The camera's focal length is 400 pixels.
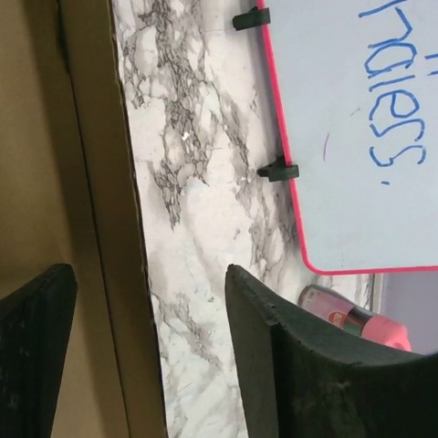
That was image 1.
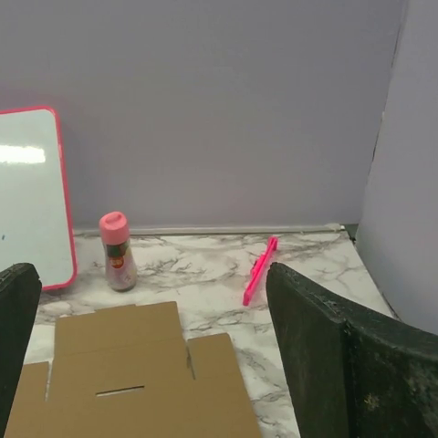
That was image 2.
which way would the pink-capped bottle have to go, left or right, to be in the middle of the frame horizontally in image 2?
right
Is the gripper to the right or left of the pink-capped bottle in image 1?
left
